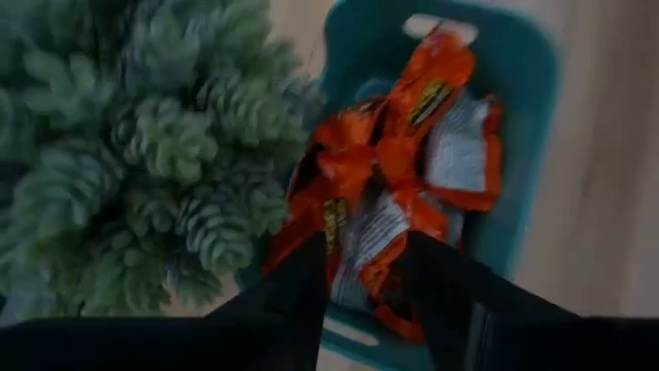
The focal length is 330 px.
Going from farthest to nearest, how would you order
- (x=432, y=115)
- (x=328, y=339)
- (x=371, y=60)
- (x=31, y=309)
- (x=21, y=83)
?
(x=371, y=60) > (x=432, y=115) > (x=328, y=339) > (x=31, y=309) > (x=21, y=83)

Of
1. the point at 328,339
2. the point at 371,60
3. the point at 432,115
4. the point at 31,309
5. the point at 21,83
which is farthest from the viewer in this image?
the point at 371,60

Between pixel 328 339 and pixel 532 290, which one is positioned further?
pixel 532 290

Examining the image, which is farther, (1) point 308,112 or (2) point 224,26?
(1) point 308,112

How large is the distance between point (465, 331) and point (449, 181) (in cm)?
9.4

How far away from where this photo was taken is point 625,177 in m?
0.177

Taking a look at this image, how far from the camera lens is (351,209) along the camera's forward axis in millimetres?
160

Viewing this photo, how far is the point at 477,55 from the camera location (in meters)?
0.160

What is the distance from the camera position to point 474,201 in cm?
14.9

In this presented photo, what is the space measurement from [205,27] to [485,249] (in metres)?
0.134

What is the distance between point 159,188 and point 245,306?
2.18 inches

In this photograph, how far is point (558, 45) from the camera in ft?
0.639

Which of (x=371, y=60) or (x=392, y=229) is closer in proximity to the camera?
(x=392, y=229)

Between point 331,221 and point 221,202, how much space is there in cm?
6.6

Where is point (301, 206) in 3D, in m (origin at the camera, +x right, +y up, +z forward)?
(-0.015, -0.009, 0.160)

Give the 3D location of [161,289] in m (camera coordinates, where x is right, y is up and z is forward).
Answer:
(-0.057, -0.033, 0.110)

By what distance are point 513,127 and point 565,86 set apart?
69 millimetres

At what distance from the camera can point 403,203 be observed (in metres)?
0.150

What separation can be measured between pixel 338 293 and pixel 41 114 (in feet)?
0.407

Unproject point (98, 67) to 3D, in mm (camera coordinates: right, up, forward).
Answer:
(-61, 32, 86)

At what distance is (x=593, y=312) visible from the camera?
0.551ft

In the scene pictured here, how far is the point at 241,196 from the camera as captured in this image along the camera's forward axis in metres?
0.107

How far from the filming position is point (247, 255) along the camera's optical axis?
10.3cm
